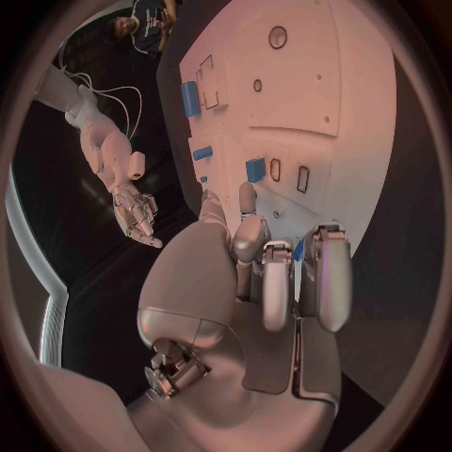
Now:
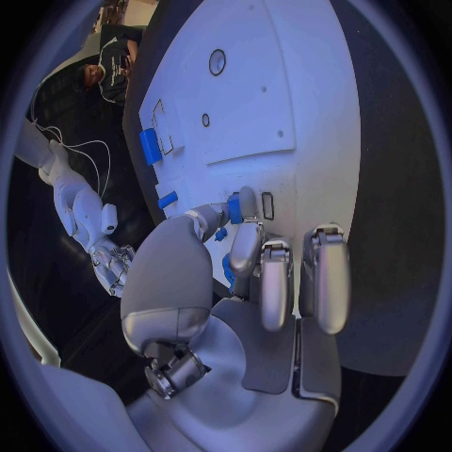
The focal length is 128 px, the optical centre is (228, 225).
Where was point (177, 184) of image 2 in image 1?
[214, 139]
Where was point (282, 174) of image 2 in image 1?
[322, 155]
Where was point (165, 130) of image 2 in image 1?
[211, 85]
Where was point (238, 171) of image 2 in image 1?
[281, 141]
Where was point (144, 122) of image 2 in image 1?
[184, 75]
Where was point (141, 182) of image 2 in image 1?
[172, 133]
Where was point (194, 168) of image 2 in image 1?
[235, 127]
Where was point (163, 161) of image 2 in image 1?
[201, 115]
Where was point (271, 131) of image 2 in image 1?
[319, 114]
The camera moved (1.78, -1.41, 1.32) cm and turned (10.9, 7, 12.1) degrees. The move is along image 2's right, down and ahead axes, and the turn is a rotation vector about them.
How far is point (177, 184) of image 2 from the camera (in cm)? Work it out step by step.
Same point in image 1: (214, 139)
Lens distortion: too large to triangulate
Depth by eye ≈ 21.6 cm
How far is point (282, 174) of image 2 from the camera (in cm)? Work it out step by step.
Same point in image 1: (322, 155)
Lens distortion: too large to triangulate
Depth by eye ≈ 10.1 cm
